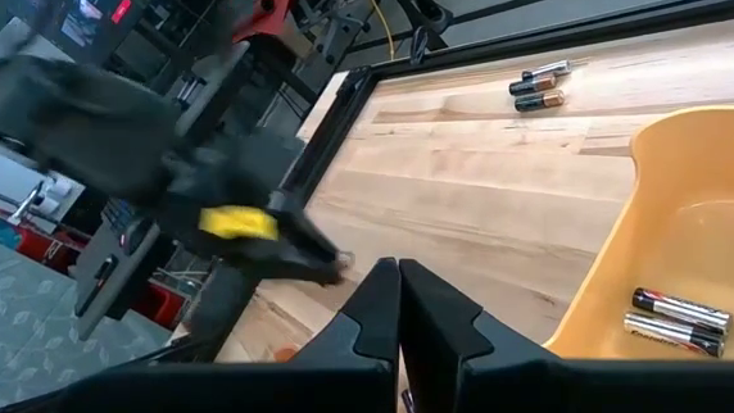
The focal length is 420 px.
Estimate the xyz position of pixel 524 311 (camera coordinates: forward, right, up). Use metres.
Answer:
(0.341, 0.128, -0.085)

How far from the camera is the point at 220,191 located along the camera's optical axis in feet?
0.960

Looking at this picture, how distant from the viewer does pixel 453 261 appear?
0.417 meters

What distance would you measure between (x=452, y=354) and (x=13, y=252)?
2.264m

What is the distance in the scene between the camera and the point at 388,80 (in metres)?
0.711

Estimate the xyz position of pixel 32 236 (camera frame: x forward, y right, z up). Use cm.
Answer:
(182.2, -148.7, -13.4)

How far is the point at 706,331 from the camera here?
0.805 feet

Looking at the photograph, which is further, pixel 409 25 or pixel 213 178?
pixel 409 25

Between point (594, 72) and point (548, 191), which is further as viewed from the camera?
point (594, 72)

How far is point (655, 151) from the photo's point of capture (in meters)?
0.268

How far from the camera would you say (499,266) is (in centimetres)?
37.7

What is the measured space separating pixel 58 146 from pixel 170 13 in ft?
12.013

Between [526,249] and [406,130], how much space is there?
28.4 cm

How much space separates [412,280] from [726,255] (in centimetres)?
28.2

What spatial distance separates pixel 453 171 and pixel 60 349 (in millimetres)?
2139

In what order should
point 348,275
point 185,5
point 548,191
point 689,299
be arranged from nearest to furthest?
point 689,299
point 548,191
point 348,275
point 185,5

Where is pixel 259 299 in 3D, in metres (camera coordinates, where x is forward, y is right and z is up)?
(0.623, -0.160, -0.139)

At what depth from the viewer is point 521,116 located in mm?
458

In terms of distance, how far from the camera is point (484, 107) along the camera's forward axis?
1.664ft

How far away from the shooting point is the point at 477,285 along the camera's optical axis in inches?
15.05

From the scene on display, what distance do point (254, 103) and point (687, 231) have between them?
3915 millimetres

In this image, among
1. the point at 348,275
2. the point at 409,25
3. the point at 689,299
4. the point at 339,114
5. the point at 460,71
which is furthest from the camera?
the point at 409,25

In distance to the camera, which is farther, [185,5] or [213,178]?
[185,5]
